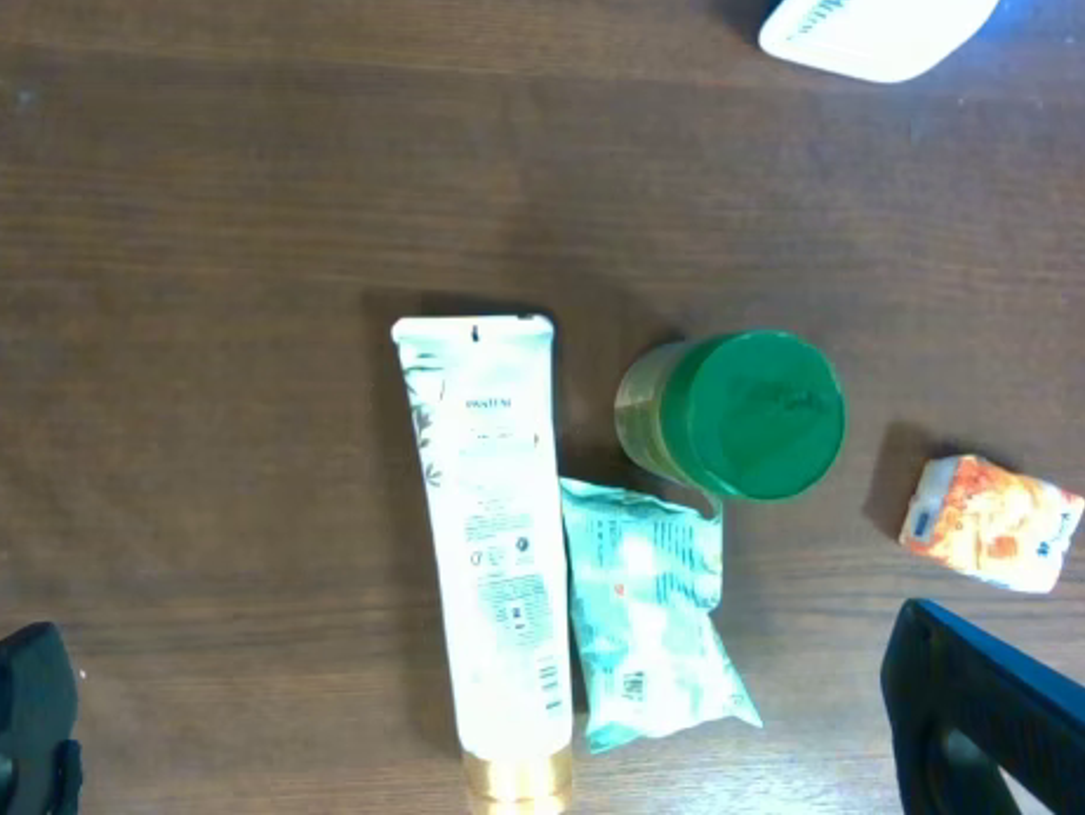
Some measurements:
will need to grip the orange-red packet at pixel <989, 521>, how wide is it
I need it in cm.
My estimate is 7.4 cm.
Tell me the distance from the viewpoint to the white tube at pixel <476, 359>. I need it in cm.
The camera is 34.0 cm from the white tube at pixel <476, 359>.
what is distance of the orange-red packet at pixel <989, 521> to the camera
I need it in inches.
14.4 in.
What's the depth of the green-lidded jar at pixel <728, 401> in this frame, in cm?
I'd say 28.9 cm.
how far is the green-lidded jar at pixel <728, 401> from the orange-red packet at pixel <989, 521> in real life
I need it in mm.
It comes to 182 mm.
